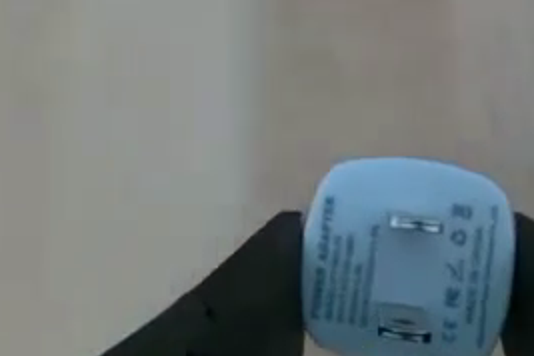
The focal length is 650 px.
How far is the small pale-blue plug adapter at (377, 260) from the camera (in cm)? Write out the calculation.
True size ≈ 2.9 cm
Edges: (303, 254), (512, 273)
Size in pixels = √((512 - 303)² + (273 - 254)²) = 210 px
Distance = focal length · true size / size in pixels = 650 · 2.9 / 210 = 9.0 cm
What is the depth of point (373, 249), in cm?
8.9
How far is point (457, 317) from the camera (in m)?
0.087
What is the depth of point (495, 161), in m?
0.136
